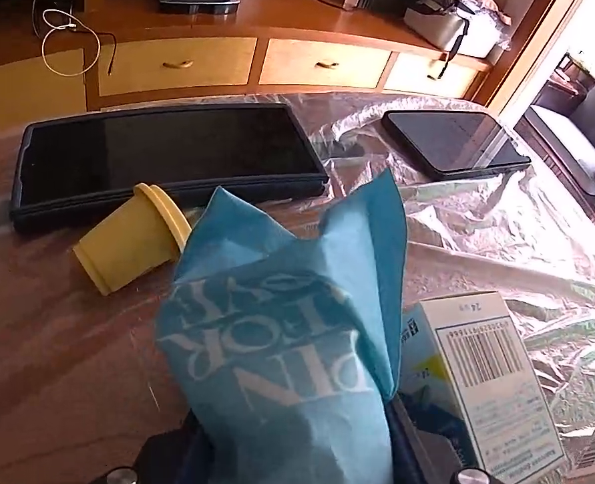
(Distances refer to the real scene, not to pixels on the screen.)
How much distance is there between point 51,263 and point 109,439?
0.080m

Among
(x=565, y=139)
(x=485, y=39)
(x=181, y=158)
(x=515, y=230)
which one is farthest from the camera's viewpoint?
(x=565, y=139)

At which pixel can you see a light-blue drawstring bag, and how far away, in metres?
[286, 376], 0.080 metres

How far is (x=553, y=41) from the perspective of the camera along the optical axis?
124.6 centimetres

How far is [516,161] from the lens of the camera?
315 millimetres

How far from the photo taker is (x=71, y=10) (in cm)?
86.6

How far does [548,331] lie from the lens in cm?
21.1

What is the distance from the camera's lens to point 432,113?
314 millimetres

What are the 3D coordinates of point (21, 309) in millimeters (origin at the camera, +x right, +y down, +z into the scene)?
(-112, 23, 139)

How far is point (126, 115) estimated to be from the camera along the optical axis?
0.203 m

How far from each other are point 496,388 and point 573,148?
7.315 ft

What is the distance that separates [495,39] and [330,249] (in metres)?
1.611

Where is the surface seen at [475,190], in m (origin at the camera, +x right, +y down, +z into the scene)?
(0.124, -0.040, 0.271)

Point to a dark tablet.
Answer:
(166, 156)

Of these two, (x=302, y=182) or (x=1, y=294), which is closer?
(x=1, y=294)

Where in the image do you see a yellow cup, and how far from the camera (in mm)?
(131, 241), 146 mm

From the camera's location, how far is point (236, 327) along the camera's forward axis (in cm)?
8.8

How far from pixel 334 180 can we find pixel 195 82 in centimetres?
100.4

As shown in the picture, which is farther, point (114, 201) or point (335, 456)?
point (114, 201)

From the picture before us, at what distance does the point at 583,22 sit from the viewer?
117.8cm
